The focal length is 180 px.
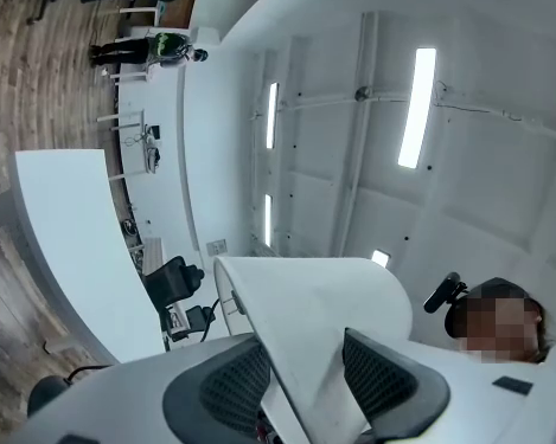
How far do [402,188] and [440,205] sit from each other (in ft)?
1.854

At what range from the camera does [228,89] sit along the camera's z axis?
3759 millimetres

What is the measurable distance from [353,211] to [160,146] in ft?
11.676

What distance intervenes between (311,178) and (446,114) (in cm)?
246.8

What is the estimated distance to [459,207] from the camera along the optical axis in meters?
1.513

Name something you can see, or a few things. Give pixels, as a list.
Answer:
- white shade wall (317, 340)

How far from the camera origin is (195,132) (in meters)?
3.807

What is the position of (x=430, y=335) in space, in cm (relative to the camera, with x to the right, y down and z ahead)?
(238.6, 179.4, 187.2)

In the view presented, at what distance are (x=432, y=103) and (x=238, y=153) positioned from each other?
13.644 feet

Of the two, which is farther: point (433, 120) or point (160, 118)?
point (160, 118)

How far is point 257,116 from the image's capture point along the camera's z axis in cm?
384.2

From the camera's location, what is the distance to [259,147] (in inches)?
171.50

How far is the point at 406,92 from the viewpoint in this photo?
1751 mm

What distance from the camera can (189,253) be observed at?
479.3 cm

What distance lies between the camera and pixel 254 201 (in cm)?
497.6

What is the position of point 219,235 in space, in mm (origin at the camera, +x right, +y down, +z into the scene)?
(-1638, 350, 5024)

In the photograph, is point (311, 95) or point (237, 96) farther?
point (237, 96)

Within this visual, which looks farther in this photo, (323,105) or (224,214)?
(224,214)
